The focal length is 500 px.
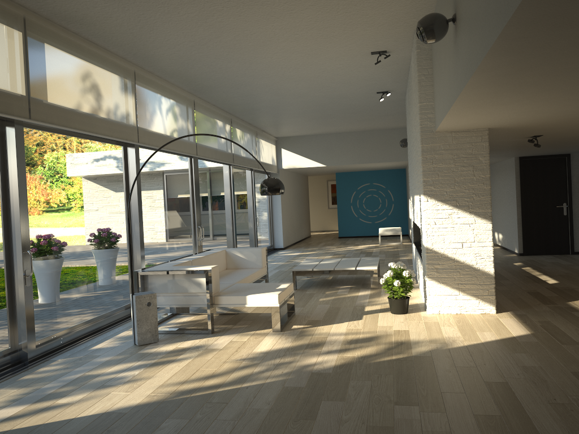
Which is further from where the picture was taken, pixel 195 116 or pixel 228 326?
pixel 195 116

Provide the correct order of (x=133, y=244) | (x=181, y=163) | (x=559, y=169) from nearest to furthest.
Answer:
1. (x=133, y=244)
2. (x=181, y=163)
3. (x=559, y=169)

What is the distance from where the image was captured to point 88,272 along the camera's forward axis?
208 inches

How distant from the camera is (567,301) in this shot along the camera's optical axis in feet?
18.7

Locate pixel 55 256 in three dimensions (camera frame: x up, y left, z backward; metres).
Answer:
(-0.44, 2.23, -4.78)

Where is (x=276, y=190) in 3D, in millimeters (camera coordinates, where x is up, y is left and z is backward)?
(223, 139, -5482)

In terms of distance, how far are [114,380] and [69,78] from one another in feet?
9.51

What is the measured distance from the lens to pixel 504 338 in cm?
438

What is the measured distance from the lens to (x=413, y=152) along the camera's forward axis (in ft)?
22.7

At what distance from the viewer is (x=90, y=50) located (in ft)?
17.1

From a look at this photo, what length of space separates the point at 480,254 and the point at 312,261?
10.8 ft

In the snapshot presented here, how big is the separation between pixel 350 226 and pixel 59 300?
12.6 m

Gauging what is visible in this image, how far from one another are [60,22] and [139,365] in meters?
3.19

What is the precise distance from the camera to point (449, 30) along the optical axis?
12.5 ft

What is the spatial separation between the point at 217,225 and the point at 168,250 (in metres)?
2.08

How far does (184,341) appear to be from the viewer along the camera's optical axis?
4.80m

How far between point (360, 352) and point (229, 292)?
1638 mm

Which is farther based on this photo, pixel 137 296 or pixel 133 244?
pixel 133 244

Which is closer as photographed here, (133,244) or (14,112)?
(14,112)

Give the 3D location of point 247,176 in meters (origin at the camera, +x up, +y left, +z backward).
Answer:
(0.78, 0.94, -11.33)

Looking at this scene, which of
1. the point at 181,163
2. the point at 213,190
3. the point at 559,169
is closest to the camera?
the point at 181,163

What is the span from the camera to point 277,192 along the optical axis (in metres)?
5.49

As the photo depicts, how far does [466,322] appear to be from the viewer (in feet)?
16.3
